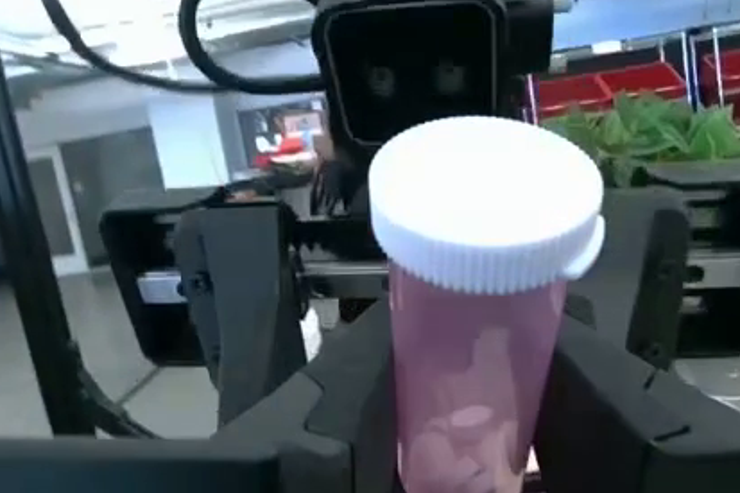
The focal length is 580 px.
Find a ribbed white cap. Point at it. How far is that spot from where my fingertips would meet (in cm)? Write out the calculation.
Where the fingertips would meet: at (455, 319), depth ≈ 10.9 cm
Ribbed white cap: at (486, 187), depth ≈ 7.1 cm
Forward = object depth − fingertip depth = 7.1 − 10.9 = -3.8 cm
Right of the fingertips ≈ 0.0 cm
Down from the fingertips ≈ -2.3 cm
Straight-line distance = √(forward² + right² + down²) = √((-3.8)² + 0.0² + (-2.3)²) = 4.4 cm
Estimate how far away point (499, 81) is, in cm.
15.6
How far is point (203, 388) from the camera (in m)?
3.440
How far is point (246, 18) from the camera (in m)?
4.855
